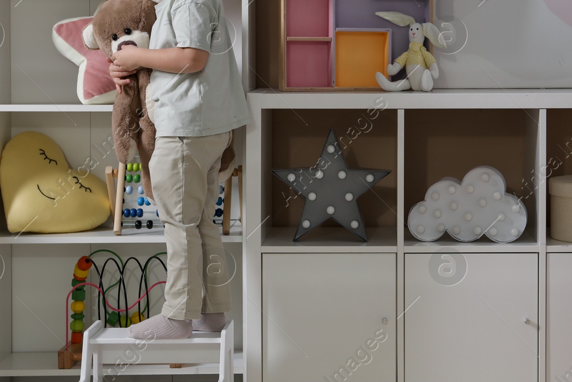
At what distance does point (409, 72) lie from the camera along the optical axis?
1.83 meters

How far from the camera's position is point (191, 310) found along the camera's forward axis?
1734mm

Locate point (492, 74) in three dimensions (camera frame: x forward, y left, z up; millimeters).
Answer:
(1990, -620, 348)

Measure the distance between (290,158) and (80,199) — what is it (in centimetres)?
62

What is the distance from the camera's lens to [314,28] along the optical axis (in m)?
1.90

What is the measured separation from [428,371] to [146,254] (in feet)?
3.03

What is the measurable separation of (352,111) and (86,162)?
83 cm

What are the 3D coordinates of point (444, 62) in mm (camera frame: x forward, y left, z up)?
(1987, -472, 381)

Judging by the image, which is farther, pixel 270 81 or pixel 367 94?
pixel 270 81

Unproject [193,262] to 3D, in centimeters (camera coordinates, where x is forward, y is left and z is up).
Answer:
(172, 23, -17)

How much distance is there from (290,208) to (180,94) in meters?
0.60

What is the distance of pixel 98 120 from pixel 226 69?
609 millimetres

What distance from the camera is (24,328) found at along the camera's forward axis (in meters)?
2.19

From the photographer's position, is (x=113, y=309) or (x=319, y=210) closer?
(x=319, y=210)

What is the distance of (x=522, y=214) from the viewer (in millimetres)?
1794

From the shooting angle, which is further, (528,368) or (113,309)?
(113,309)

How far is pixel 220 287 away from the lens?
180 cm

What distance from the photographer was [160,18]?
1689 mm

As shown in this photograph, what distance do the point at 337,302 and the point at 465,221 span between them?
15.9 inches

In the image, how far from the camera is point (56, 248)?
216 centimetres

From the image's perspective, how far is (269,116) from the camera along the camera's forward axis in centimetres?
204
